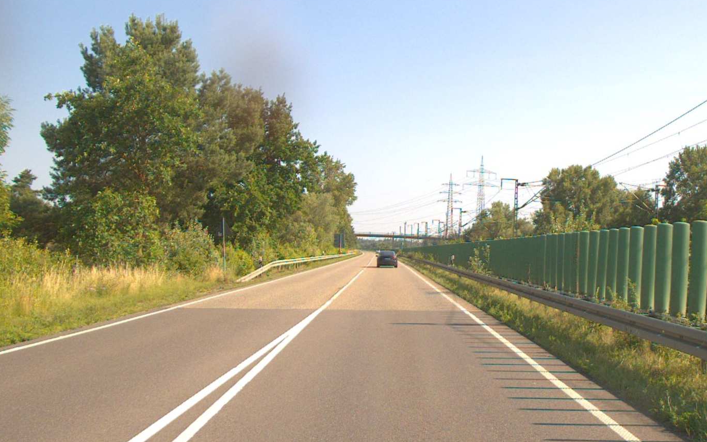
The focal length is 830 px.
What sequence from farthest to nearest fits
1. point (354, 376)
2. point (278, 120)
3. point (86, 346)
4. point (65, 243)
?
point (278, 120) → point (65, 243) → point (86, 346) → point (354, 376)

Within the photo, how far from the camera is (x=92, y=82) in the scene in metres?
35.9

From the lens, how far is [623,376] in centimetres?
963

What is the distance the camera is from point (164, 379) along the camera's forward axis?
9.94 metres

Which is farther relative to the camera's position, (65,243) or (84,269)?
(65,243)

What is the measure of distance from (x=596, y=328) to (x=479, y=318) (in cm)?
455

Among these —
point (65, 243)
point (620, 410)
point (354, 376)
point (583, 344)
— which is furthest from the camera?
point (65, 243)

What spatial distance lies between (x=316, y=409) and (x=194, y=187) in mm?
30114

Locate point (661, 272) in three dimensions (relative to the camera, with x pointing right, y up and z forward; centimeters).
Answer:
(430, -67, 1137)

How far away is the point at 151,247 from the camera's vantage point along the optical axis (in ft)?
112

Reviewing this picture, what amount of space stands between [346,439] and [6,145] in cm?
1461

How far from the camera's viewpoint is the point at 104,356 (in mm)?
11841

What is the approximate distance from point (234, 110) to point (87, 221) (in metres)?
9.90

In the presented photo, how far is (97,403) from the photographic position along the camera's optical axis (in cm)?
832

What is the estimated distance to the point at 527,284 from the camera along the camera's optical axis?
2161 cm

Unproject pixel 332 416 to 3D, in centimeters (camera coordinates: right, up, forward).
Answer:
(-19, -172, 764)

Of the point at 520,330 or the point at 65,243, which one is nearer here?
the point at 520,330

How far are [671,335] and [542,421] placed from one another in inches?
132

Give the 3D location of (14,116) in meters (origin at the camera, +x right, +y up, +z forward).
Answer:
(-7.56, 2.21, 19.24)

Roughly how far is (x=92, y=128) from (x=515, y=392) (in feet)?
88.2

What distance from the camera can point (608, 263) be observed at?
14268mm

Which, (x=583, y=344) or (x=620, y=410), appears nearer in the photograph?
(x=620, y=410)

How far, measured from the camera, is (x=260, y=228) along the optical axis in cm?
5726
